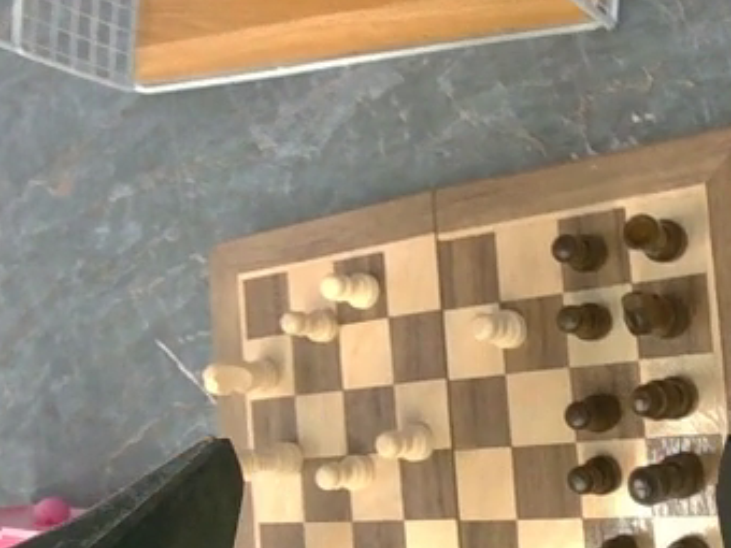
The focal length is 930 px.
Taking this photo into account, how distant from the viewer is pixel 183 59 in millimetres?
543

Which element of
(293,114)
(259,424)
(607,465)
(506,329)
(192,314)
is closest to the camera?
(607,465)

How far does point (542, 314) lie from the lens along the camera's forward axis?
1.245 ft

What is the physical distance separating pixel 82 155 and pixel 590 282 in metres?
0.368

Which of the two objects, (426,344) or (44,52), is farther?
(44,52)

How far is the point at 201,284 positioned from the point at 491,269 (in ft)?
0.670

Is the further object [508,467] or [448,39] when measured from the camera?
[448,39]

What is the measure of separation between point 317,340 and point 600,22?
19.2 cm

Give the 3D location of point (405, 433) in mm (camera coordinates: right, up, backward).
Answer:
(18, -69, -399)

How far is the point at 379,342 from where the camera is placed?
0.429 m

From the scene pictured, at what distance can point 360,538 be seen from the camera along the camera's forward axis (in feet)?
1.396

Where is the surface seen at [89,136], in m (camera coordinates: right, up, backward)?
(-0.168, 0.084, -0.610)

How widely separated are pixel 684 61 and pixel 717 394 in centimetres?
14.2

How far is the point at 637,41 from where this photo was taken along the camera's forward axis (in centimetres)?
39.3

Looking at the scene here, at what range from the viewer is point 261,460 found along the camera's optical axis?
43.5cm

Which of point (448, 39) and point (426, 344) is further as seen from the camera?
point (448, 39)

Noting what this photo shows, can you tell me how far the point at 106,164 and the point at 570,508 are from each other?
37.1 centimetres

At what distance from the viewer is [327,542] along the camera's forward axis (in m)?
0.437

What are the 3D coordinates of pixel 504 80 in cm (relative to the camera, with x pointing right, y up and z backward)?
(6.5, 8.9, -43.2)

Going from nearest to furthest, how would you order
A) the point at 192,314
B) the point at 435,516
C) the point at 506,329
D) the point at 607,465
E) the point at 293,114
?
the point at 607,465 < the point at 506,329 < the point at 435,516 < the point at 293,114 < the point at 192,314

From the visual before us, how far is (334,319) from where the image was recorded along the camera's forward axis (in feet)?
1.459

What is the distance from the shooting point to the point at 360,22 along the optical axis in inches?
18.51

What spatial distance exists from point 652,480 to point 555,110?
0.183m
